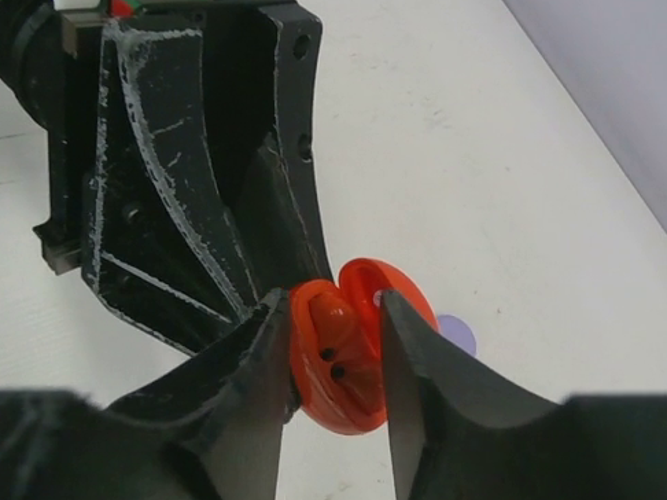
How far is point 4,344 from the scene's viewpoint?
1.161ft

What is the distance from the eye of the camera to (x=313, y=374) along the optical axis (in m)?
0.15

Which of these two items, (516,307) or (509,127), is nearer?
(516,307)

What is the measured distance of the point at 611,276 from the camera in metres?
0.57

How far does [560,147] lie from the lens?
24.91 inches

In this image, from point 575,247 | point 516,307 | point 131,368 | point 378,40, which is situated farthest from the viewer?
point 378,40

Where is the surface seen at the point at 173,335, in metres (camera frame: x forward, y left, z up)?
(0.183, 0.054, -0.029)

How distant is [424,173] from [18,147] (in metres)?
0.36

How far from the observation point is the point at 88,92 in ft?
0.48

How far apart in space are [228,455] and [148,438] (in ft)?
0.06

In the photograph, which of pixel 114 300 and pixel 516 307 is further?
pixel 516 307

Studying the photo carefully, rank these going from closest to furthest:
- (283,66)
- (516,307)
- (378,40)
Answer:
(283,66) < (516,307) < (378,40)

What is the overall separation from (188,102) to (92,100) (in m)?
0.03

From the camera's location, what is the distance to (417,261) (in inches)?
19.37

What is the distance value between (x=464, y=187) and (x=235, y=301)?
433 millimetres

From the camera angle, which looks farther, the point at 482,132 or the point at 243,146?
the point at 482,132

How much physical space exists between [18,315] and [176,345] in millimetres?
241

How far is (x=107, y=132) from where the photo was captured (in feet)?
0.46

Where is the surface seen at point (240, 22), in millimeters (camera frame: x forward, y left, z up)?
(157, 28, 68)

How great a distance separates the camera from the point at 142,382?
0.37 m

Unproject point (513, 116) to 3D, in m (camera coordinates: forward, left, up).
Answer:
(0.629, -0.216, 0.160)

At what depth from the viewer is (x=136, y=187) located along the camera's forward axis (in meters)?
0.16

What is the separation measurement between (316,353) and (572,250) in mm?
487
